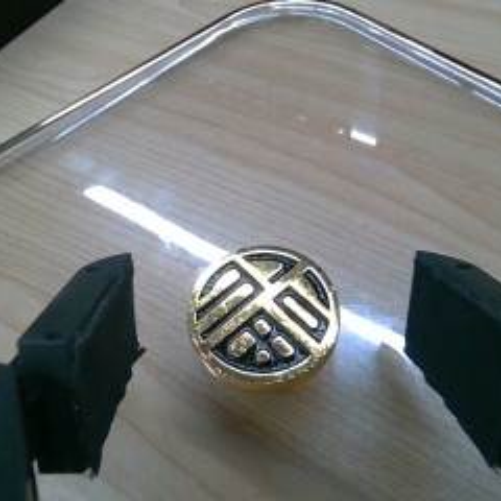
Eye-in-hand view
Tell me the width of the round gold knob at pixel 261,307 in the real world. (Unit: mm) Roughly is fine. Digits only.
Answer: 33
